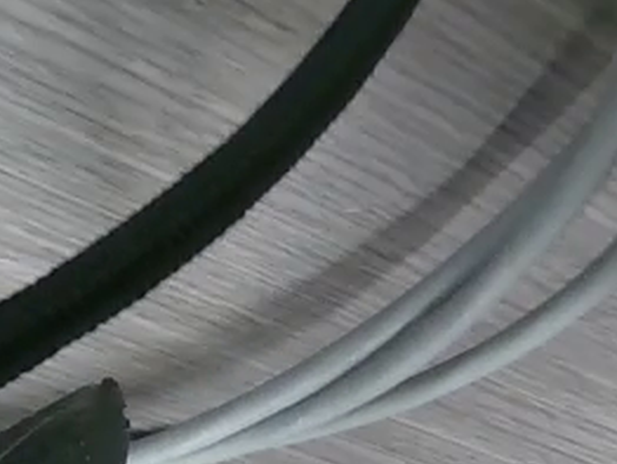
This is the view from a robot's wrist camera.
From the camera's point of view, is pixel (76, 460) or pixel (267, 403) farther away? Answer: Pixel (267, 403)
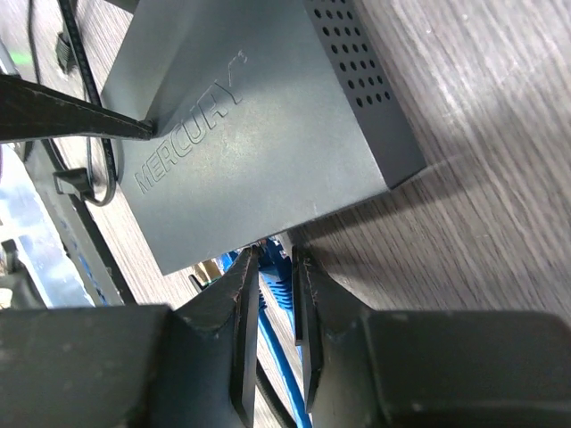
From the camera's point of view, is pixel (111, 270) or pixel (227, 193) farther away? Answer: Pixel (111, 270)
